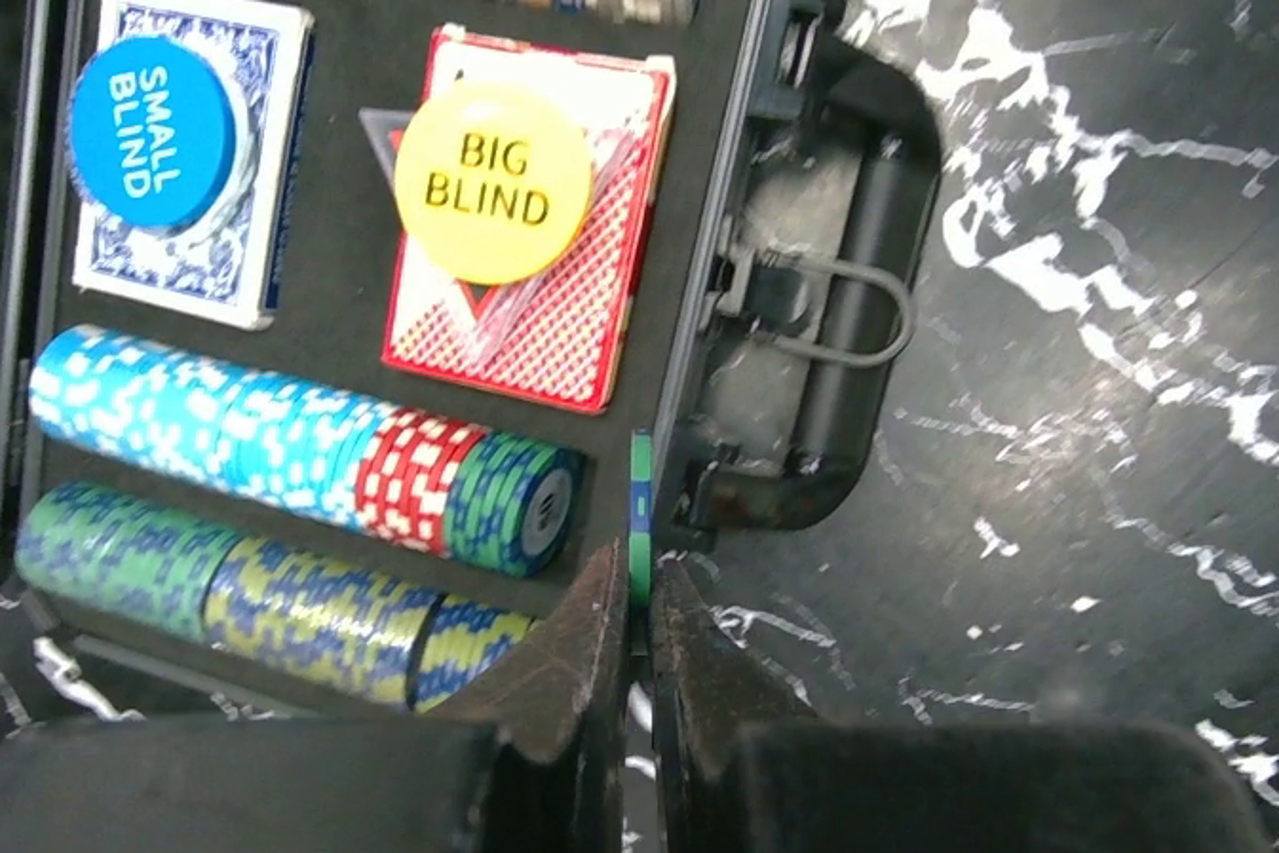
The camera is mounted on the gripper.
Question: Tell me the width of the yellow button @ (491, 181) in the real world.
Options: 12 millimetres | 25 millimetres | 51 millimetres
Answer: 51 millimetres

Question: Who's closer to the camera, the blue card deck @ (225, 257) or the yellow button @ (491, 181)?
Options: the yellow button | the blue card deck
Answer: the yellow button

Question: Depth of the handle from the viewer?
Options: 122 millimetres | 62 millimetres | 240 millimetres
Answer: 240 millimetres

Question: So how far away from us is the red deck @ (529, 314) in this picture?
Options: 57 millimetres | 220 millimetres | 29 millimetres | 112 millimetres
Answer: 220 millimetres

Question: Between the blue button @ (156, 128) and the handle @ (842, 323), what's the distance?
Options: 197 millimetres | 94 millimetres
Answer: 197 millimetres

